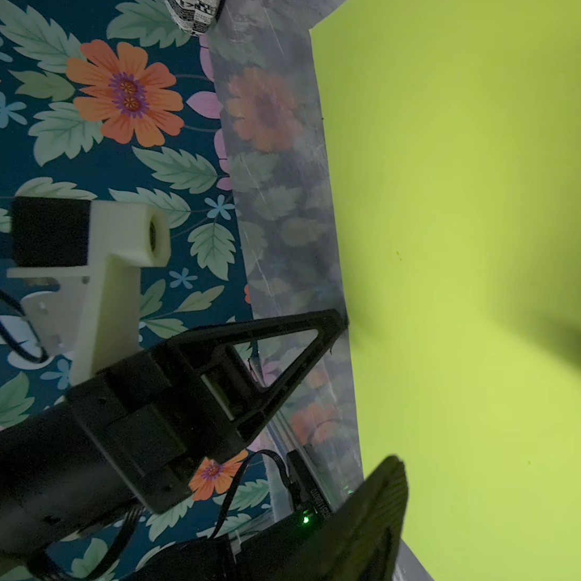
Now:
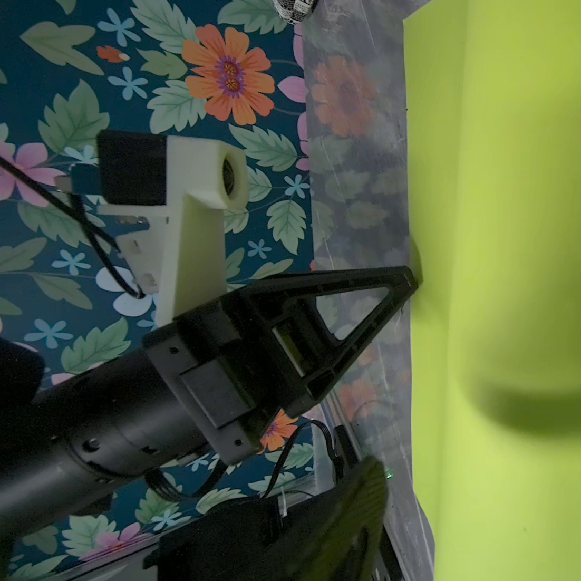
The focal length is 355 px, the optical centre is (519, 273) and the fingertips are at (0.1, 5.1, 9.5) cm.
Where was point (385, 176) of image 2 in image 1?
[320, 189]
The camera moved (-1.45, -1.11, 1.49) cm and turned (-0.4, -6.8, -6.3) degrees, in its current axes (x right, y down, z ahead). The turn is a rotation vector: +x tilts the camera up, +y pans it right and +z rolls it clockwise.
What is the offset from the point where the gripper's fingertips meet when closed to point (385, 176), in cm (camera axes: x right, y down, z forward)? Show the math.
In image 1: (320, 189)
Lens distortion: small
Corrected for the turn = (320, 189) rotated by (0.4, 6.8, 6.3) degrees = (382, 173)
Disparity in x = 382 - 385 = -3 px, too small to triangulate
Depth by eye: about 23.1 cm
Right of the camera: about -8.7 cm
Down from the camera: about -5.9 cm
From the fingertips = (right, down, depth) - fingertips = (-8.7, -5.9, 23.1) - (0.1, 5.1, 9.5) = (-8.8, -11.0, 13.6) cm
Between the fingers? no
